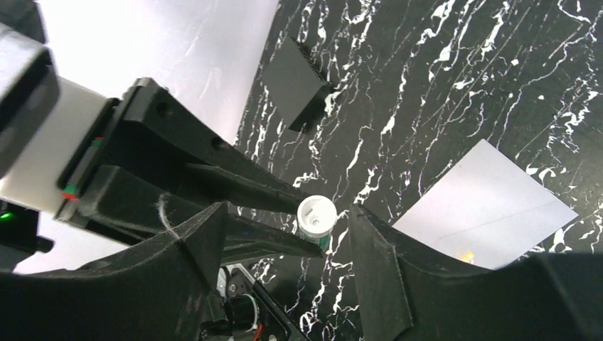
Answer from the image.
The breadth of the small white round cap seen at (317, 211) is about 2 cm.
